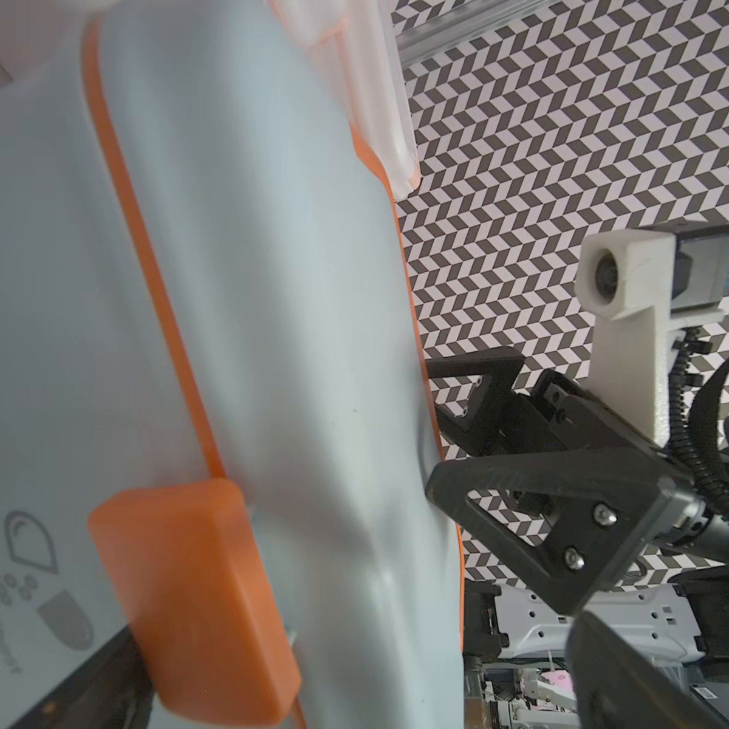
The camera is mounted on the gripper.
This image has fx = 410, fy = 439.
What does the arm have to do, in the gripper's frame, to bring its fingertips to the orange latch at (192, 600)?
left by 2.6 cm, then up by 2.5 cm, then back by 1.4 cm
